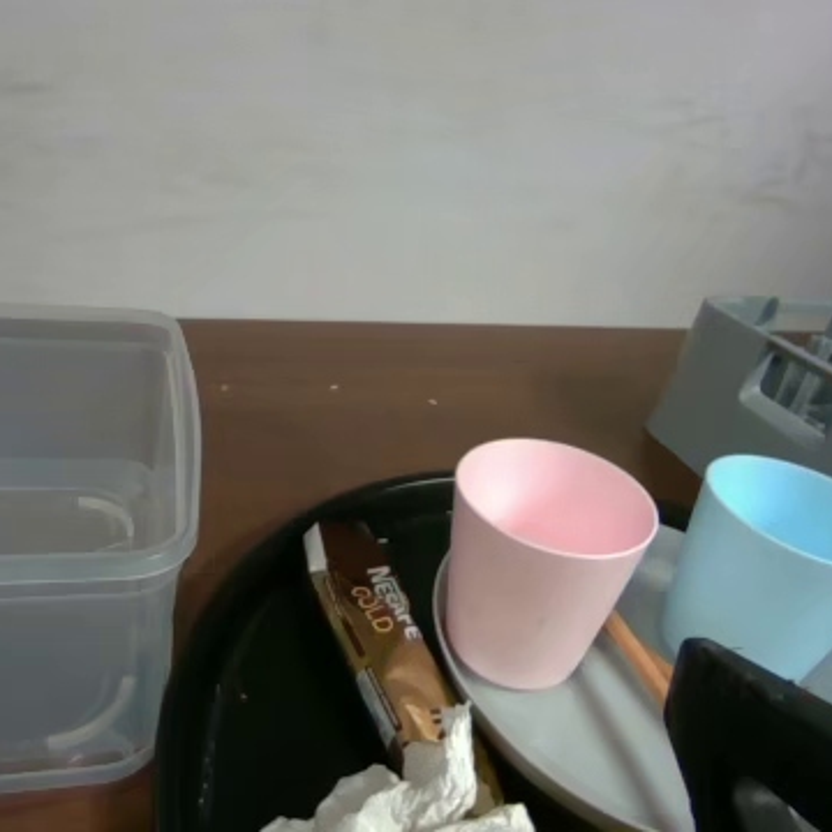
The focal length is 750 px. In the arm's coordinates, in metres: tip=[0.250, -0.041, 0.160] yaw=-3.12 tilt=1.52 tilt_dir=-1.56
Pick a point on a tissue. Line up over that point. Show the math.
Tissue: at (412, 782)
Going straight down, the gripper lands: below the picture
Error right in the picture ≈ 0.048 m
Error up in the picture ≈ 0.077 m
Picture right, in the arm's axes = (cos(yaw), sin(yaw)) = (cos(-3.12), sin(-3.12)) = (-1.000, -0.022)
Picture up, in the arm's axes = (-sin(yaw), cos(yaw)) = (0.022, -1.000)
Move = error right × picture right + error up × picture up = 0.048 × (-1.000, -0.022) + 0.077 × (0.022, -1.000) = (-0.046, -0.078) m
Target = tip + move = (0.250, -0.041) + (-0.046, -0.078) = (0.204, -0.119) m
Length of the move = √((-0.046)² + (-0.078)²) = 0.091 m
Lined up already (within 0.02 m)? 0.091 ≥ 0.02, so no
